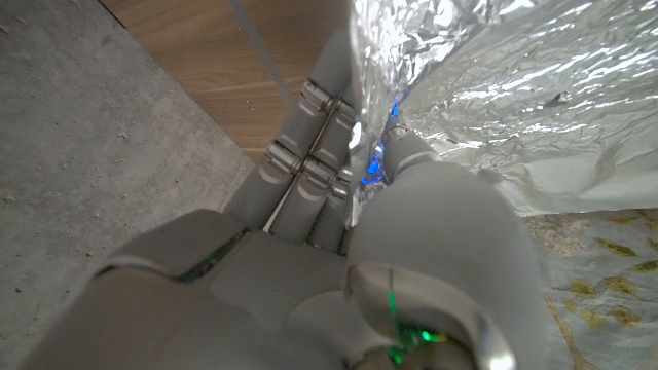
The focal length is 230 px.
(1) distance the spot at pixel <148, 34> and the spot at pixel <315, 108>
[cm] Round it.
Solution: around 44 cm
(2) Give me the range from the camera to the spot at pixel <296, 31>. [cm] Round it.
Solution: around 30 cm
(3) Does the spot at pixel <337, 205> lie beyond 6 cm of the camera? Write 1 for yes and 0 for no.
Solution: 1
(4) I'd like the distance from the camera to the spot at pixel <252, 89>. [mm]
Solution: around 415 mm
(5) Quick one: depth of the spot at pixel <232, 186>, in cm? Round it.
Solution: around 61 cm
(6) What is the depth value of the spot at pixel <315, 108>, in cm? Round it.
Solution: around 10 cm
